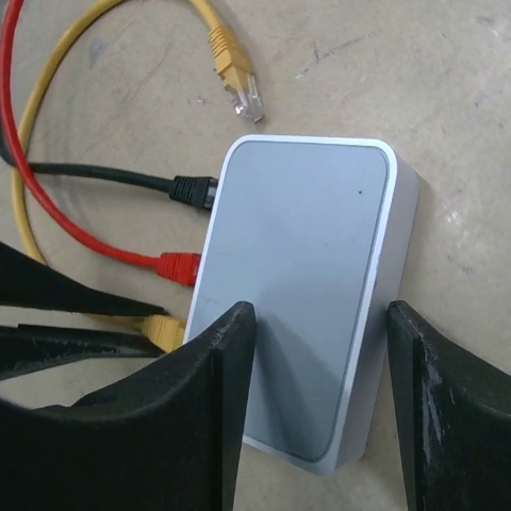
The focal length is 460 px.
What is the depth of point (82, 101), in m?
0.261
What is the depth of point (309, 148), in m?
0.153
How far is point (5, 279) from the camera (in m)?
0.141
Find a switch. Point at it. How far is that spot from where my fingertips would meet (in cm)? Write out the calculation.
Where the fingertips would meet: pixel (317, 343), depth ≈ 14.8 cm
Switch: pixel (300, 245), depth ≈ 14.9 cm
Forward = object depth − fingertip depth = 14.9 − 14.8 = 0.1 cm
Right of the fingertips ≈ -0.5 cm
Down from the fingertips ≈ -3.1 cm
Total distance = √(forward² + right² + down²) = √(0.1² + (-0.5)² + (-3.1)²) = 3.1 cm
